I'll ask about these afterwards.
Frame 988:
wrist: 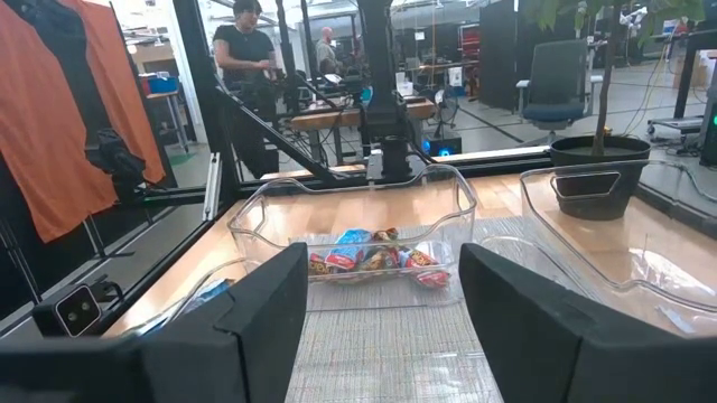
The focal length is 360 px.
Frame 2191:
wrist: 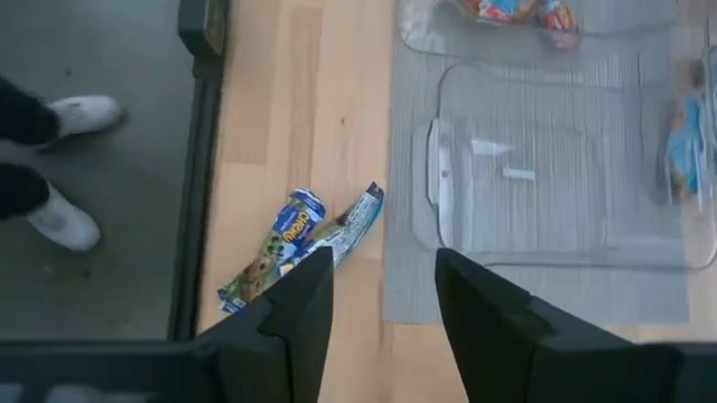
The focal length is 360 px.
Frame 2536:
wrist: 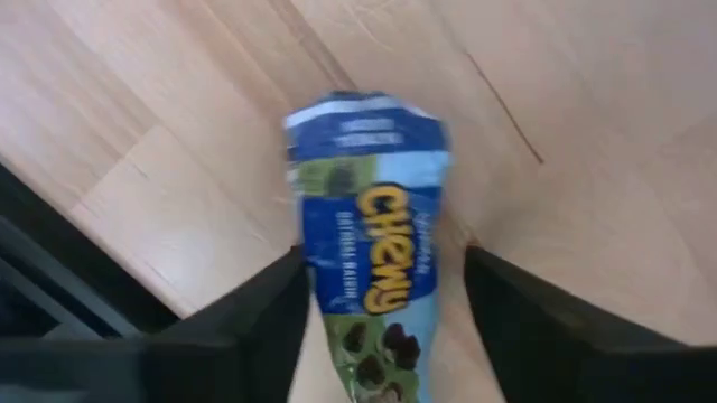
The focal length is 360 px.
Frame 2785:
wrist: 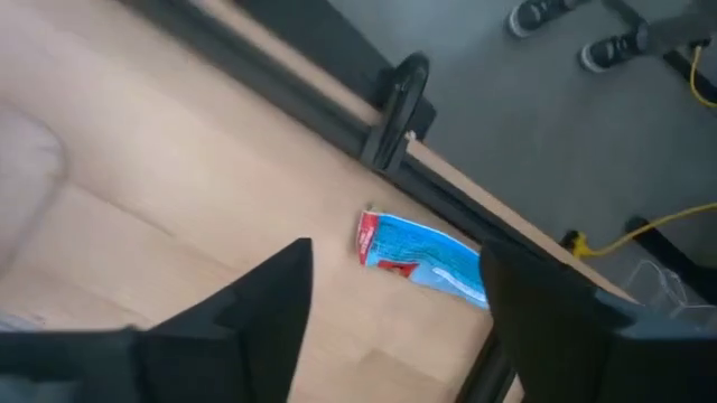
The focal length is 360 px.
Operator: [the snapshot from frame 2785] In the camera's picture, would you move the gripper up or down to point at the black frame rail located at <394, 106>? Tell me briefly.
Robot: It's up.
